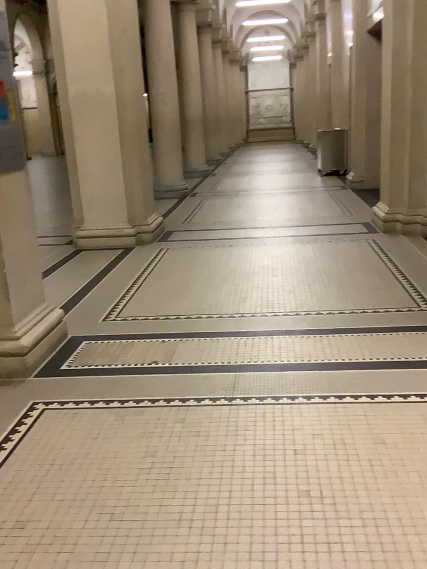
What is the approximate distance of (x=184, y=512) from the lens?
235 cm

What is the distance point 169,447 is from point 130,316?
192cm

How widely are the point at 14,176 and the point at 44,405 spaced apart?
1433 millimetres

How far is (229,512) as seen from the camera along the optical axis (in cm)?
232

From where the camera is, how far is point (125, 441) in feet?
9.52

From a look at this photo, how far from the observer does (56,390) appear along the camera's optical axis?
349 centimetres

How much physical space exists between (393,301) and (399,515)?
2571 mm

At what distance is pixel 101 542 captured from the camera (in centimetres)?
220

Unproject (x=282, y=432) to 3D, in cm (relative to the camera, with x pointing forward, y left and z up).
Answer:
(289, -32, -68)

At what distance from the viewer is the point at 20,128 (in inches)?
155

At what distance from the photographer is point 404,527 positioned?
2166 mm

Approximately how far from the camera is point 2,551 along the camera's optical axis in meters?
2.20

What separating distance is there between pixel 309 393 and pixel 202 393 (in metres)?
0.56

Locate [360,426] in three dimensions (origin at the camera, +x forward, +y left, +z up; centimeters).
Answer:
(289, -68, -65)

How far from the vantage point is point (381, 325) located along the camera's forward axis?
4192 millimetres

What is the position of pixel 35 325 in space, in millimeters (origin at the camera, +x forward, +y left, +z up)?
(4028, 1127, -260)
